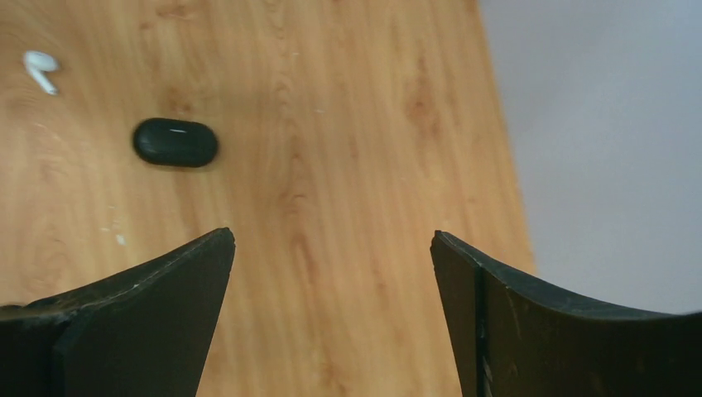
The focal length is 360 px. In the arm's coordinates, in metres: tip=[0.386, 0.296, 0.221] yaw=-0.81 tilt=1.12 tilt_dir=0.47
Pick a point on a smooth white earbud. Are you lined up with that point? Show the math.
Smooth white earbud: at (40, 62)
Spot straight below the gripper: (232, 249)
Gap right in the picture ≈ -0.150 m
Gap up in the picture ≈ 0.138 m
Picture right, in the arm's axes = (cos(yaw), sin(yaw)) = (cos(-0.81), sin(-0.81)) = (0.689, -0.724)
Picture up, in the arm's axes = (-sin(yaw), cos(yaw)) = (0.724, 0.689)
Move = gap right * picture right + gap up * picture up = -0.150 * (0.689, -0.724) + 0.138 * (0.724, 0.689) = (-0.003, 0.204) m
Goal = tip + move = (0.386, 0.296) + (-0.003, 0.204) = (0.383, 0.500) m
Distance to move = sqrt((-0.003)^2 + 0.204^2) = 0.204 m
Lined up (within 0.02 m)? 0.204 >= 0.02, so no
